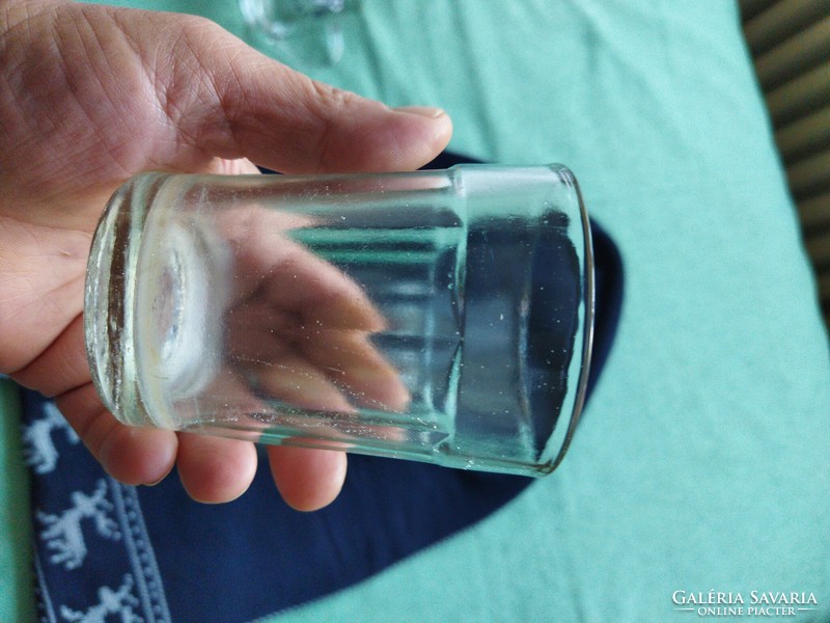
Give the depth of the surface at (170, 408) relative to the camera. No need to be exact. About 193 mm.
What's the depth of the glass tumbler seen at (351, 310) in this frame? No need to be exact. About 181 mm.
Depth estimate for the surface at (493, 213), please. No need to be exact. About 176 mm.
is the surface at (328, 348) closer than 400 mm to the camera Yes.
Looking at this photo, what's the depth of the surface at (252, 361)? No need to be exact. About 184 mm.
